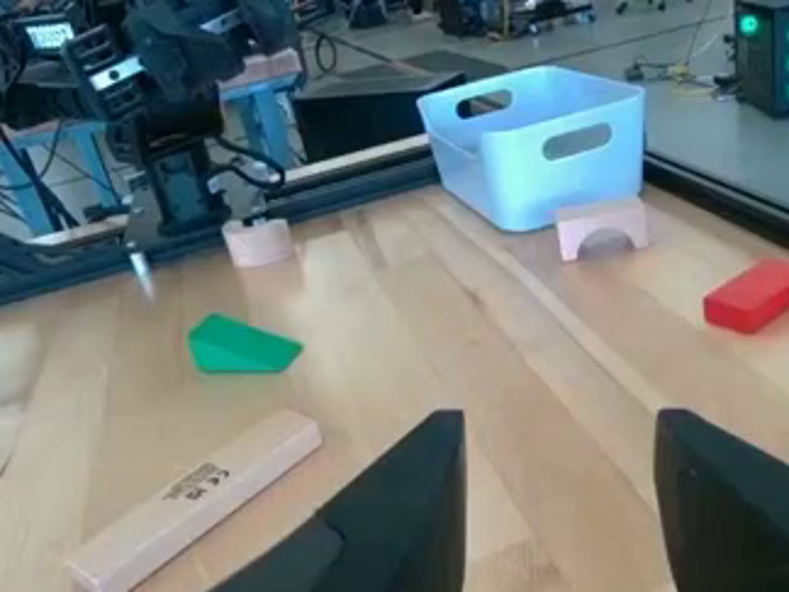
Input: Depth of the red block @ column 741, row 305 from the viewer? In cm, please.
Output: 43.3 cm
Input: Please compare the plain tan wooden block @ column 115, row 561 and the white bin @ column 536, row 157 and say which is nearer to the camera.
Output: the plain tan wooden block
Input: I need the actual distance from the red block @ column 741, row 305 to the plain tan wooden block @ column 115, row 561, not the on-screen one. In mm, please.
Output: 330 mm
